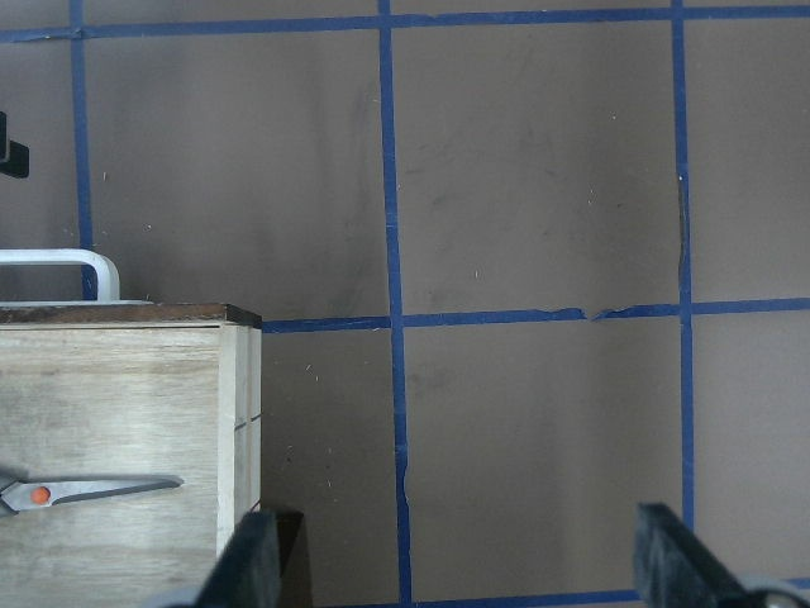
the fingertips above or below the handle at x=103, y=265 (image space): below
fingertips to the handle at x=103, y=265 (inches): 10
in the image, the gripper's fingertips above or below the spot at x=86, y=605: above
